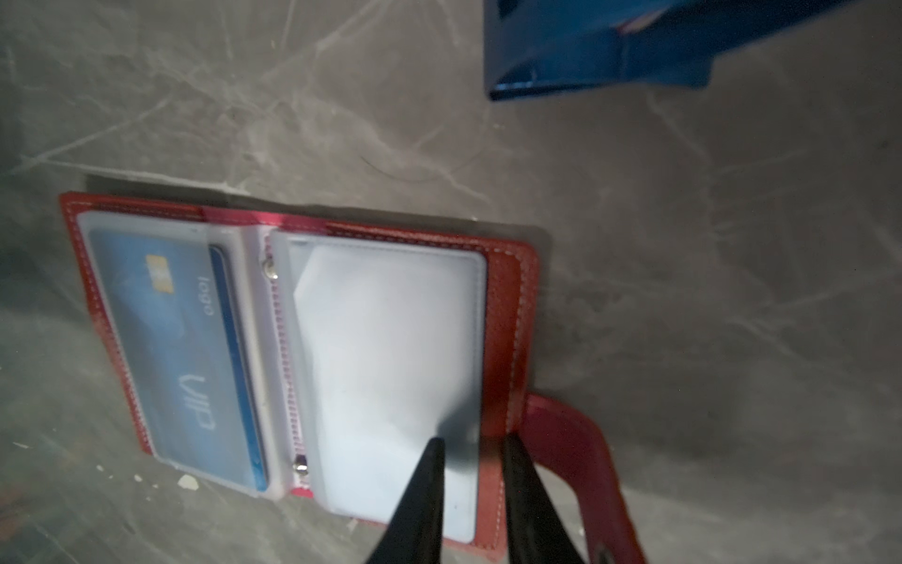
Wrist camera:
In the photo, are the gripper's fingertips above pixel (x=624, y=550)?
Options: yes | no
yes

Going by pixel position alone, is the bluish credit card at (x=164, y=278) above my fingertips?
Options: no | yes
yes

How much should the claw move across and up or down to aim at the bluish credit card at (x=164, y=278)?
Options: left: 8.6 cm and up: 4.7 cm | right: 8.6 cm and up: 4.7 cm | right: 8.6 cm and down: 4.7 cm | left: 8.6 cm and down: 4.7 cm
left: 8.6 cm and up: 4.7 cm

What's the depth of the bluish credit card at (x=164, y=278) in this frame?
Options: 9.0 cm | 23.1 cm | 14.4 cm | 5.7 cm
9.0 cm

